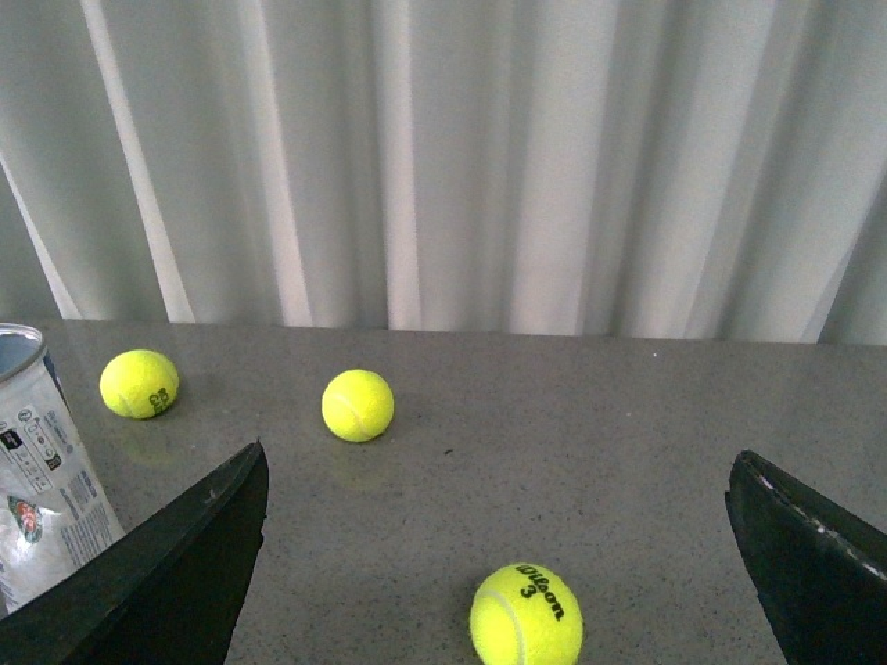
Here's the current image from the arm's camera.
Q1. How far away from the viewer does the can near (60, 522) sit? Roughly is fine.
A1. about 285 mm

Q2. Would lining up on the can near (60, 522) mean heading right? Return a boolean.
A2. false

